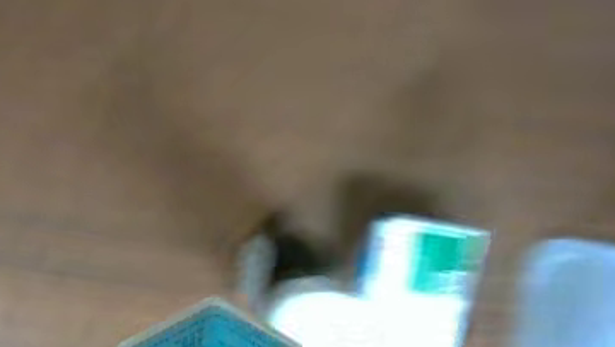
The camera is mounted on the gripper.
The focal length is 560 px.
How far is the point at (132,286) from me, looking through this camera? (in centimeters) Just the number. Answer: 29.0
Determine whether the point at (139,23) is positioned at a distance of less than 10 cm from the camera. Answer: no
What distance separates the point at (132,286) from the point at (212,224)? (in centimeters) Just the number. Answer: 5.5
